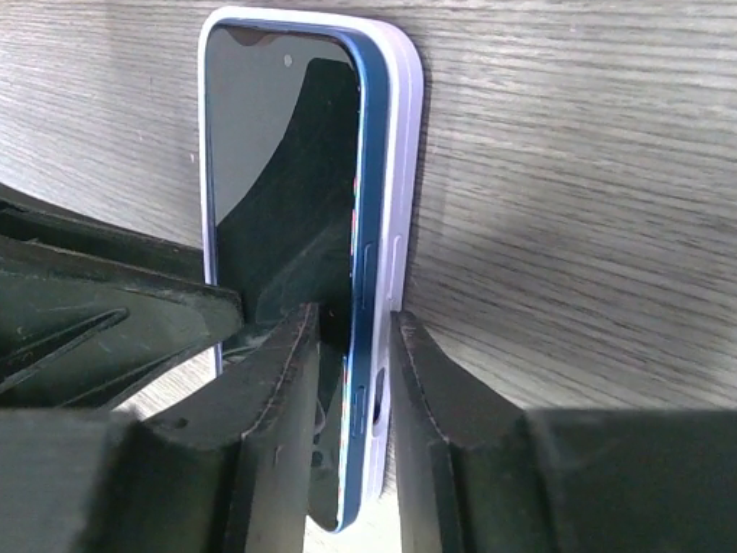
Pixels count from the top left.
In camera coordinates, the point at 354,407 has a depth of 15.5 cm.
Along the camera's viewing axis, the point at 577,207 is 11.5 cm out.
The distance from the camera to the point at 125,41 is 20.6 cm.
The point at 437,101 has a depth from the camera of 12.9 cm.
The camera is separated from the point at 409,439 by 9.9 cm.
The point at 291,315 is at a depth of 13.6 cm.
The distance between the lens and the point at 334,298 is 14.7 cm.
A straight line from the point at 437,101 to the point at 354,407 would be 8.3 cm long.
